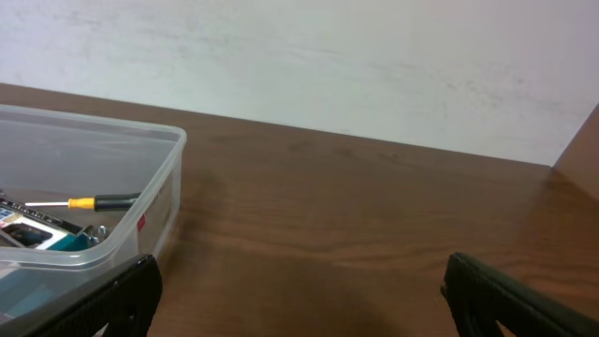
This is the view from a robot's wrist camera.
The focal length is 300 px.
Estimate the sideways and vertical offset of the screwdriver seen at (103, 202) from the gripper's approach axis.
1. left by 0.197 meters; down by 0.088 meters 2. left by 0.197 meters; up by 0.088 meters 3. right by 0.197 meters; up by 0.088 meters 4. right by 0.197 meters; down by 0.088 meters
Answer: 1
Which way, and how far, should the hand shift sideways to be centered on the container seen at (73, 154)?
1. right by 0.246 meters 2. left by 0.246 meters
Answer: 2
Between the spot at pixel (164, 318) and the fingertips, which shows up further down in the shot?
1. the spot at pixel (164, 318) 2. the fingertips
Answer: 1
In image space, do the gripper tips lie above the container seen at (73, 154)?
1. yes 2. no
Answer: 2
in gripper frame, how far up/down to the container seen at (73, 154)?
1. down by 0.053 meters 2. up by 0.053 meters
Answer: 1
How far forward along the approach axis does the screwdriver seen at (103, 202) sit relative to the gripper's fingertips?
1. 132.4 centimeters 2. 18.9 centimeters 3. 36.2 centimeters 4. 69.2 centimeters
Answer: 2
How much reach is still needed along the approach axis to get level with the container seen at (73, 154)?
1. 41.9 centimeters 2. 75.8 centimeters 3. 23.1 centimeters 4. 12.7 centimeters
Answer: 3
